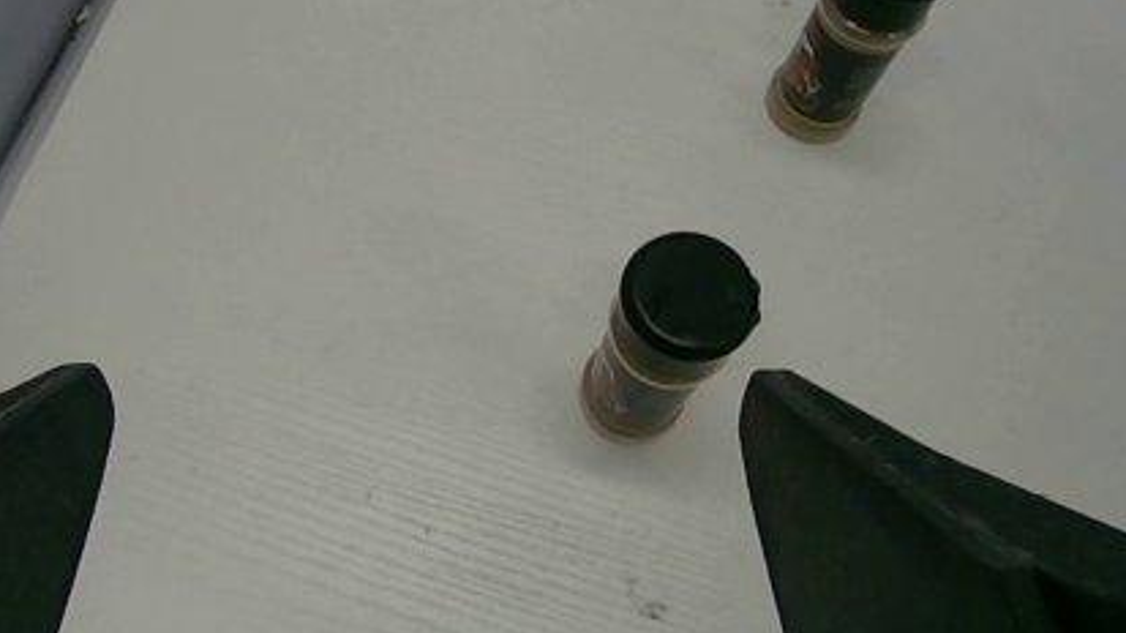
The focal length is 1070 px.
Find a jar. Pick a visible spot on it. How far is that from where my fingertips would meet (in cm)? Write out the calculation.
Where the fingertips would meet: at (426, 386), depth ≈ 14.9 cm
Jar: at (685, 304), depth ≈ 31.2 cm
Forward = object depth − fingertip depth = 31.2 − 14.9 = 16.3 cm
Right of the fingertips ≈ 7.0 cm
Down from the fingertips ≈ -0.6 cm
Straight-line distance = √(forward² + right² + down²) = √(16.3² + 7.0² + (-0.6)²) = 17.7 cm
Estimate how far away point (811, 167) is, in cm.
44.9
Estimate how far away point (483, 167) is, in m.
0.446
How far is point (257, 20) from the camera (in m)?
0.473
